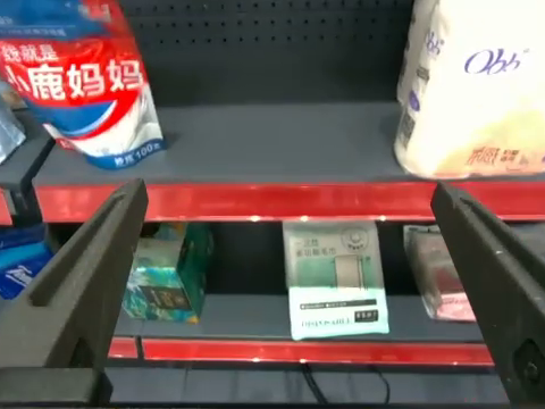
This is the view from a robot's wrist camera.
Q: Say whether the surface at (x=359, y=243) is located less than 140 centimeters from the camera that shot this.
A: Yes.
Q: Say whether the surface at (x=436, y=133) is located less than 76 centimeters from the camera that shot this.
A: Yes.
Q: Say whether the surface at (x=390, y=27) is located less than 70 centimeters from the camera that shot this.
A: Yes.
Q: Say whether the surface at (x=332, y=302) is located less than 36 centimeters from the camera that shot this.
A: No.
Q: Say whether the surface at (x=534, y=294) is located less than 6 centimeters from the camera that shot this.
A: No.
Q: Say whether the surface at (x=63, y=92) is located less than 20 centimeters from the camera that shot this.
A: No.
